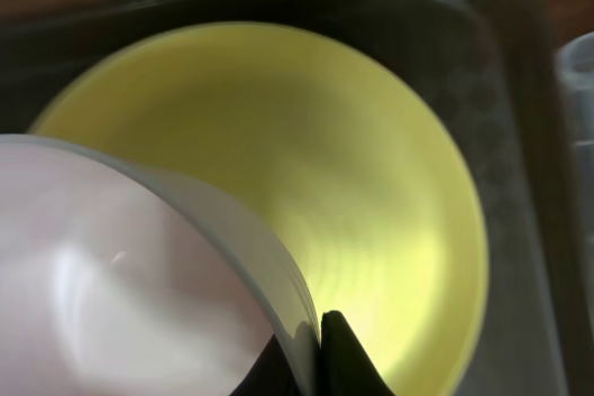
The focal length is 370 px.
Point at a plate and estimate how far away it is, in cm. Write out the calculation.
Position in the image: (385, 213)
Edge pixels: (134, 45), (484, 300)
Size in the image = √((484 − 134)² + (300 − 45)²) = 433 px
True size ≈ 16.8 cm
Depth = focal length × true size / size in the image = 370 × 16.8 / 433 = 14.4 cm
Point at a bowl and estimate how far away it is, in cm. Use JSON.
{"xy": [94, 282], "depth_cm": 12.7}
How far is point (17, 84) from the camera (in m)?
0.148
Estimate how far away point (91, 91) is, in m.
0.136
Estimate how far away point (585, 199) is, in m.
0.161
